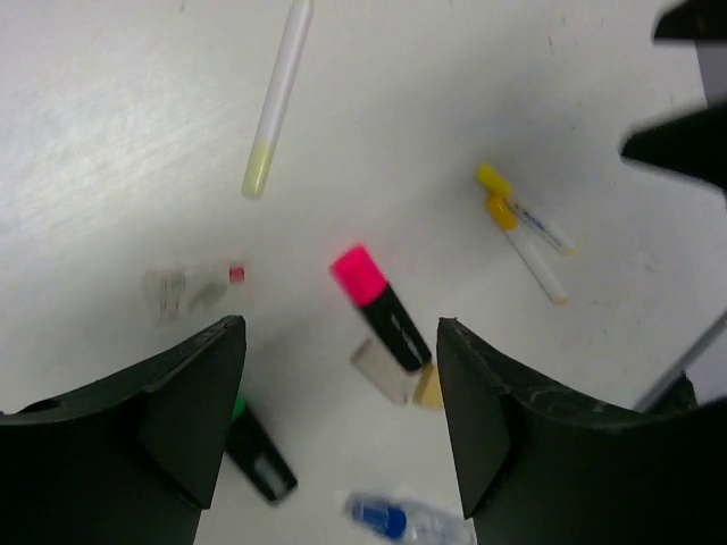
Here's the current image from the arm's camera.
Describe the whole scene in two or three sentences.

A white surface is seen from above, with dark gripper fingers reaching in at the bottom of the view. Scattered on it are black markers with pink and green ends, thin white sticks with yellowish ends, small pale and tan blocks, and some clear or bluish items. More dark pointed shapes show at the right edge, and the picture is a little blurry.

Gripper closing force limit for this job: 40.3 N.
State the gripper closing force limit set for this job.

40.3 N

Guess how far point [501, 453] is from the lens.

8.1 centimetres

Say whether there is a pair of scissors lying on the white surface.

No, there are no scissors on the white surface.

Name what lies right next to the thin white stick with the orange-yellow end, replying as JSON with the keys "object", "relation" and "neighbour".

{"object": "thin white stick with an orange-yellow end", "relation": "next to", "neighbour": "thin white stick with a bright yellow end"}

What is the distance between the camera and point [61, 298]?

23.3 centimetres

